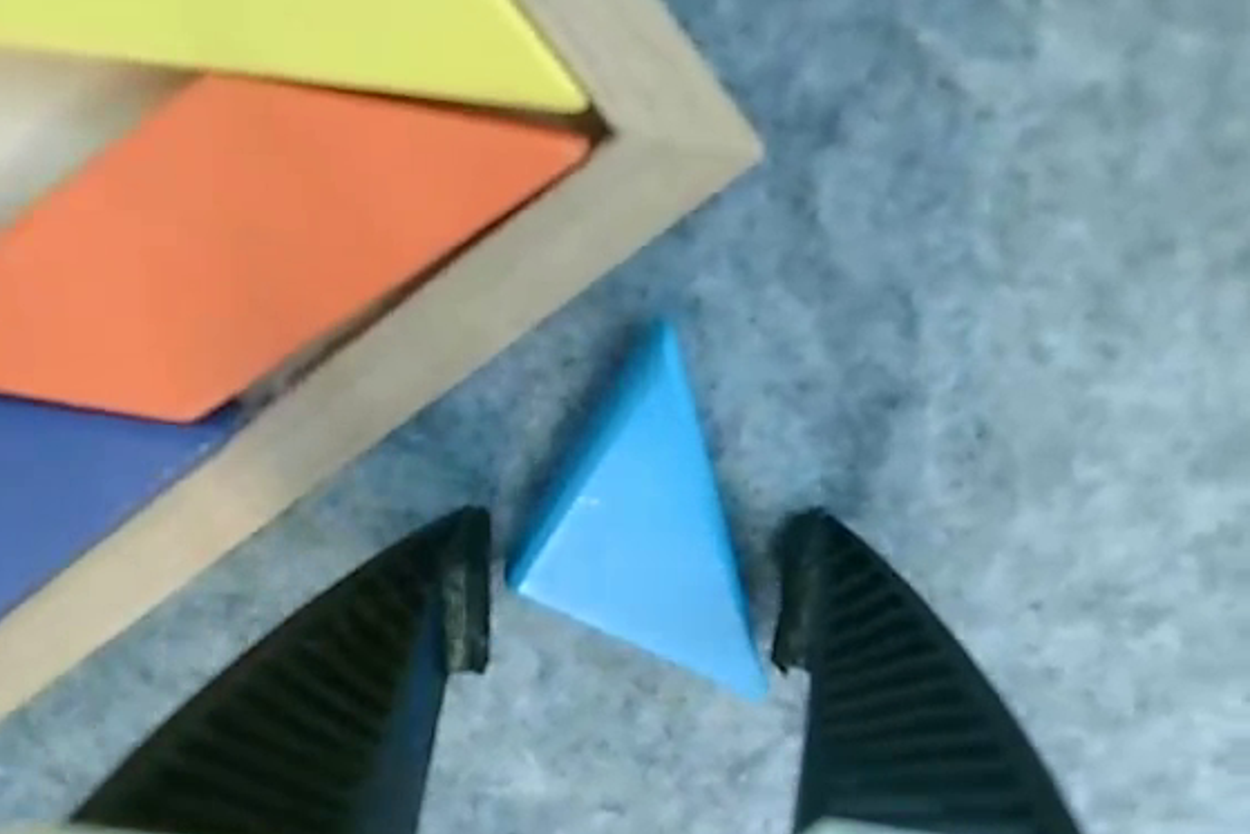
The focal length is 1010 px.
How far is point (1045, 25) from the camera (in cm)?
9.6
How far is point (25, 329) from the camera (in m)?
0.097
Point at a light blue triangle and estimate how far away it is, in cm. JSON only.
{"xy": [627, 548], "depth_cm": 11.0}
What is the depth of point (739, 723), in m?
0.127
